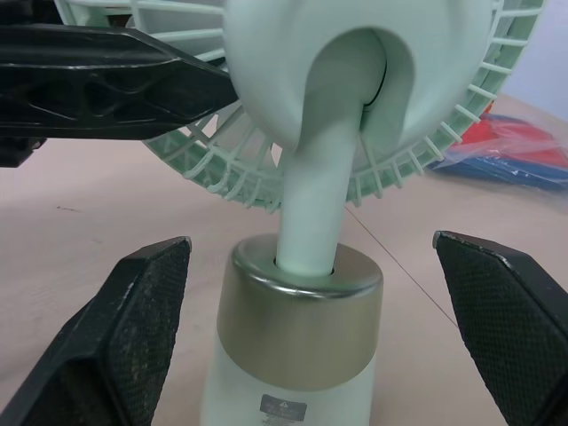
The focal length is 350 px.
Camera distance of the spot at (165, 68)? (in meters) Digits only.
0.077
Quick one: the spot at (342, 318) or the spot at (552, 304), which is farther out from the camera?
spot at (342, 318)
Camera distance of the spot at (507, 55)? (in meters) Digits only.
0.106
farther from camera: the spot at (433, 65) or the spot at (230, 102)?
spot at (230, 102)
